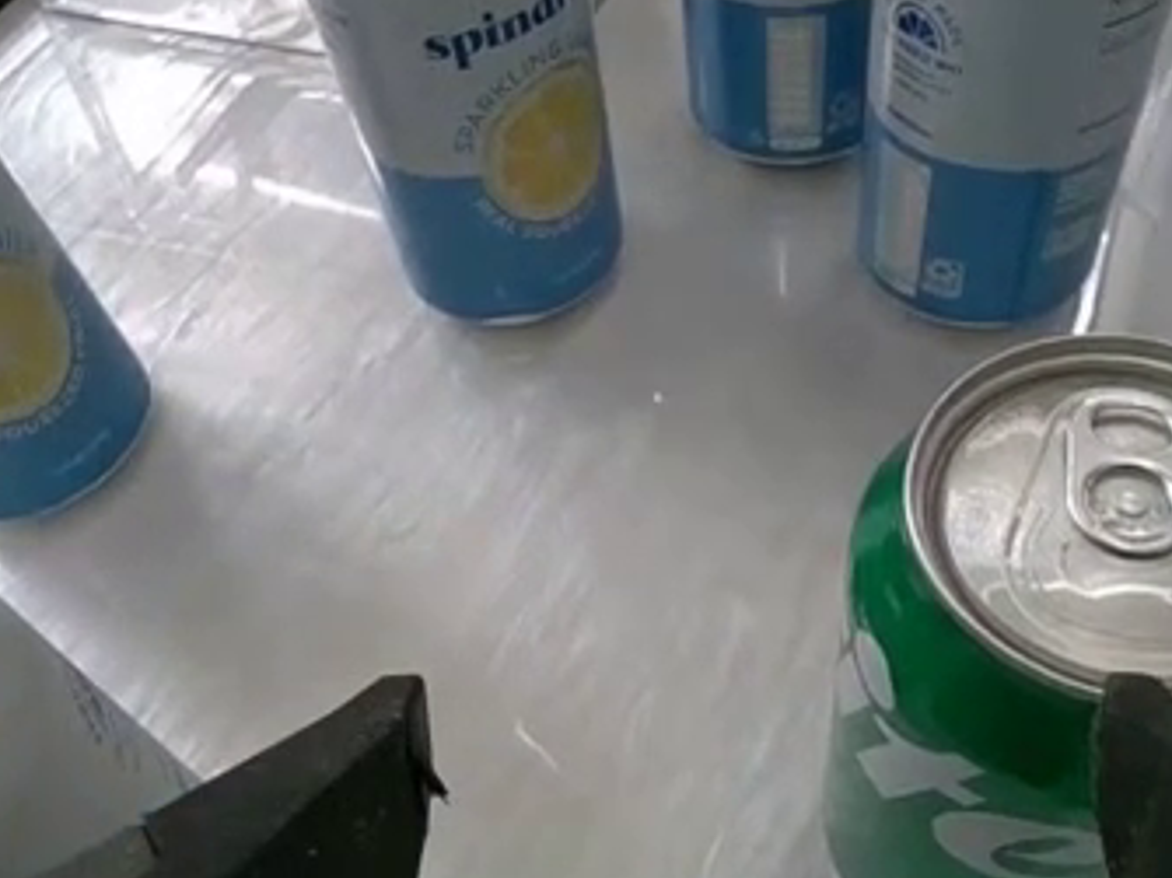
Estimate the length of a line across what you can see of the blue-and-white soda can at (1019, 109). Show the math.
Physical size ≈ 6.1 cm
Endpoints: (871, 99), (1136, 118)
Size in pixels = √((1136 − 871)² + (118 − 99)²) = 266 px
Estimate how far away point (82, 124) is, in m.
0.407
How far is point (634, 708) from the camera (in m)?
0.269
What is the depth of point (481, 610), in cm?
28.6
